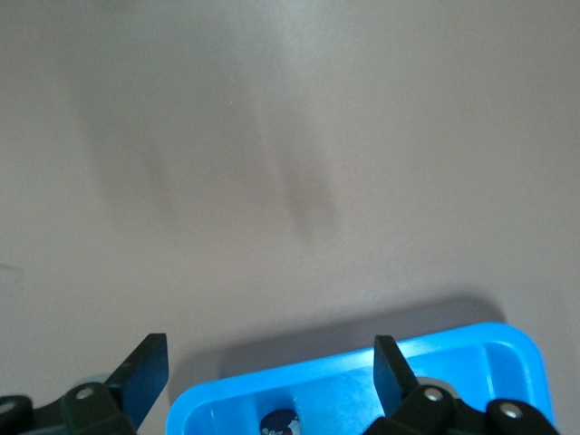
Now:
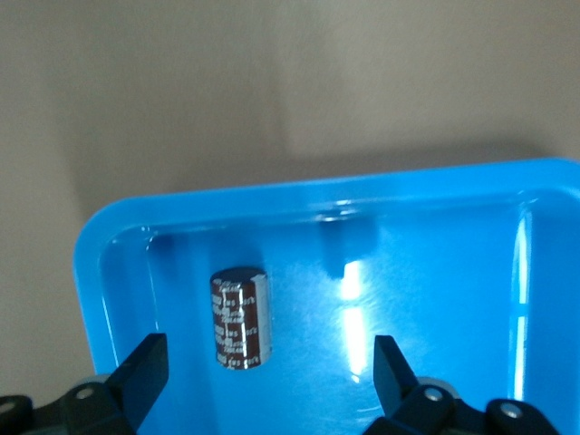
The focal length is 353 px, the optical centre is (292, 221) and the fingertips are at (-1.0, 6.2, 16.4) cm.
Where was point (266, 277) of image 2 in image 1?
[298, 419]
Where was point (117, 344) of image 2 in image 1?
out of view
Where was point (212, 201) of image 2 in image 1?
[256, 381]
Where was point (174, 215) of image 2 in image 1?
[231, 394]
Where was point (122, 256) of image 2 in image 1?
[198, 423]
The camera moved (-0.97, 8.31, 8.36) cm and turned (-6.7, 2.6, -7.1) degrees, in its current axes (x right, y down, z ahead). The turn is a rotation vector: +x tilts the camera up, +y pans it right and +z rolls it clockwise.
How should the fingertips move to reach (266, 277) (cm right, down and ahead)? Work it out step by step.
Same point in image 1: (298, 419)
Lens distortion: small
Without the rotation = (298, 419) rotated by (6.7, -2.6, 7.1) degrees = (261, 367)
Parallax in y = 367 - 277 = 90 px
Pixels from centre = 367 - 221 = 146 px
Depth = (focal length * move down - pixels from centre * move ahead) / parallax = (353 * 8.31 - 146 * 8.36) / 90 = (2933.43 - 1220.56) / 90 = 1712.87 / 90 = 19.0 cm
Right of the camera = (x - centre x) * depth / focal length = (266 - 292) * 19.0 / 353 = -1.4 cm
Down from the camera = (y - centre y) * depth / focal length = (277 - 221) * 19.0 / 353 = 3.0 cm
Offset = (right, down, depth) - fingertips = (-1.4, 3.0, 19.0) - (-1.0, 6.2, 16.4) = (-0.4, -3.2, 2.6) cm
Would closing now pinch that exact spot? no
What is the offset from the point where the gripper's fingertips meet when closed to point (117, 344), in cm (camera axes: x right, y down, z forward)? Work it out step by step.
Same point in image 1: out of view, so can't triangulate
Depth ≈ 17.7 cm
Right of the camera ≈ -8.9 cm
Down from the camera ≈ 6.3 cm
Offset = (right, down, depth) - fingertips = (-8.9, 6.3, 17.7) - (-1.0, 6.2, 16.4) = (-7.9, 0.1, 1.3) cm
Would closing now pinch that exact spot? no
